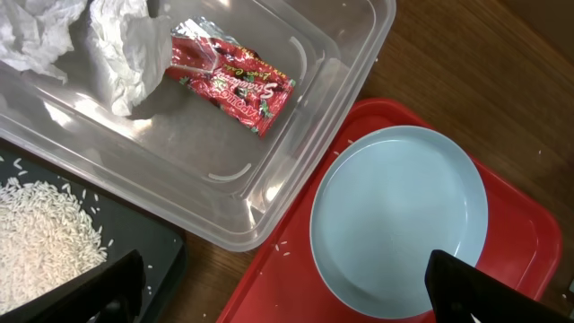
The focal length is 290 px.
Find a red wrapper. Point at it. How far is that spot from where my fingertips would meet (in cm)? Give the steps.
Where the fingertips would meet: pixel (285, 265), depth ≈ 9.5 cm
Red wrapper: pixel (220, 68), depth ≈ 23.3 cm
Forward = object depth − fingertip depth = 23.3 − 9.5 = 13.8 cm
Right of the fingertips ≈ -5.3 cm
Down from the fingertips ≈ -10.9 cm
Total distance = √(forward² + right² + down²) = √(13.8² + (-5.3)² + (-10.9)²) = 18.4 cm
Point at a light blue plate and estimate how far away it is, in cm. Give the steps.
Position in the image: (401, 207)
Opposite edges: (329, 288), (464, 153)
Apparent size = √((464 − 329)² + (288 − 153)²) = 191 px
True size ≈ 18.4 cm
Depth = focal length × true size ÷ apparent size = 290 × 18.4 ÷ 191 = 27.9 cm
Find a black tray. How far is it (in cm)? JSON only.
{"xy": [140, 232], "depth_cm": 25.2}
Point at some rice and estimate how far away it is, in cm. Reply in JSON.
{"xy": [50, 240], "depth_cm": 23.9}
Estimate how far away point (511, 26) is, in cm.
31.0
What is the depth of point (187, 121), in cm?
25.2
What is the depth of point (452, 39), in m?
0.298
